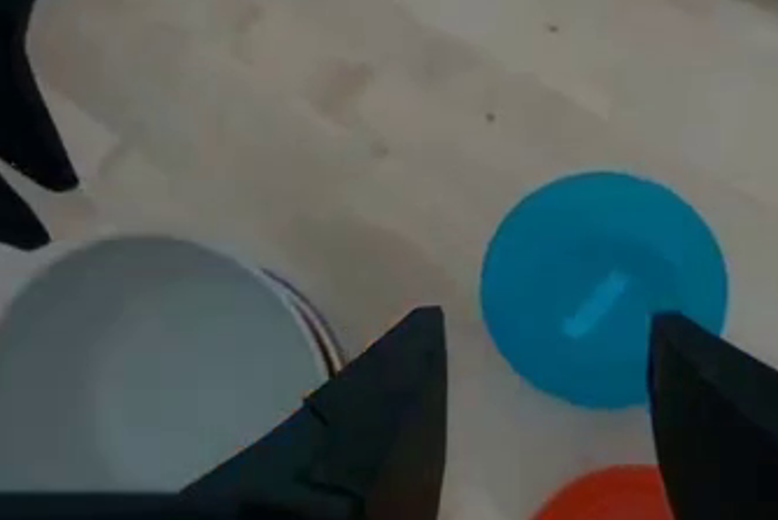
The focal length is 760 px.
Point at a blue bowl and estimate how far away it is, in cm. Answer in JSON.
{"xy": [606, 255], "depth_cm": 41.7}
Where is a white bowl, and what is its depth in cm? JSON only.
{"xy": [150, 355], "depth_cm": 40.2}
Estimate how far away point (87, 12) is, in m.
0.56
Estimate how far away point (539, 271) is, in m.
0.42
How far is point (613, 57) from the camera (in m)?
0.47
